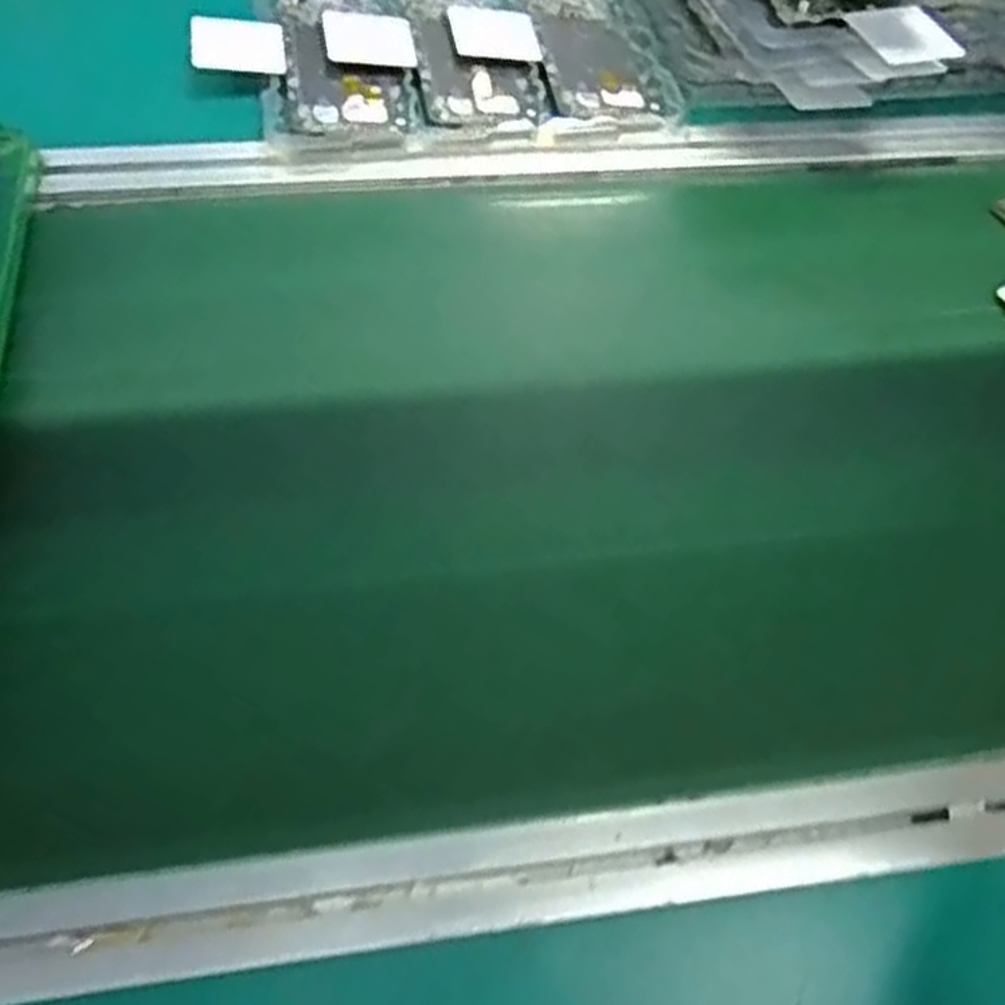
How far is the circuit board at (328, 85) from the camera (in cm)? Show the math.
Endpoints: (277, 90), (417, 91)
Real span ≈ 9.3 cm
Span in the image = √((417 − 277)² + (91 − 90)²) = 140 px
Focal length ≈ 960 px
Distance from the camera = focal length × real span / span in the image = 960 × 9.3 / 140 = 63.8 cm
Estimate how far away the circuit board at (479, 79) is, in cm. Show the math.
Endpoints: (419, 88), (548, 88)
Real span ≈ 8.8 cm
Span in the image = 548 − 419 = 129 px
Distance from the camera = focal length × real span / span in the image = 960 × 8.8 / 129 = 65.5 cm
